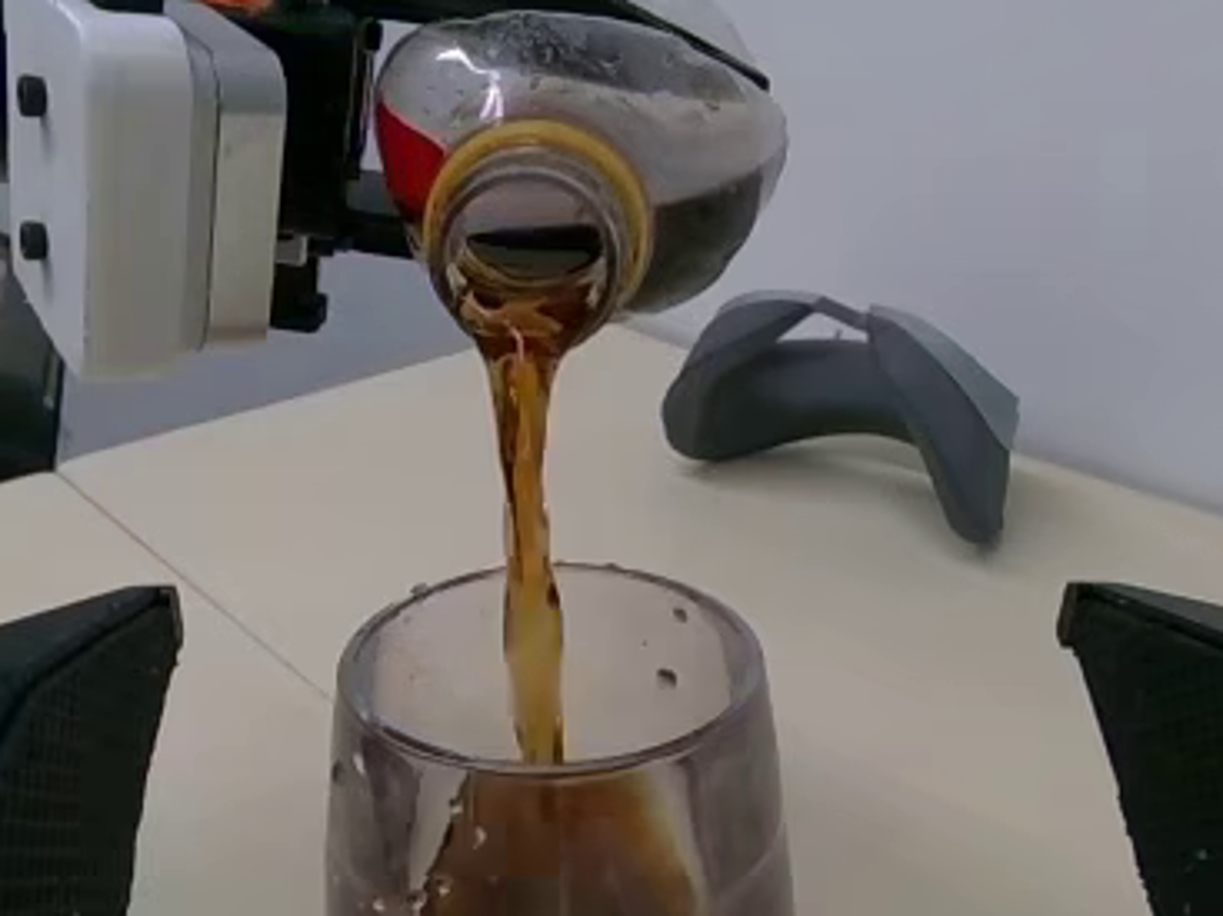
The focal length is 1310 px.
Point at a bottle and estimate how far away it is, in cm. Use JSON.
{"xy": [591, 154], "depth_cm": 16.4}
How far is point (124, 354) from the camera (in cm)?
18.7
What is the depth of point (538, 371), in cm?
17.6
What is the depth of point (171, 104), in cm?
17.4
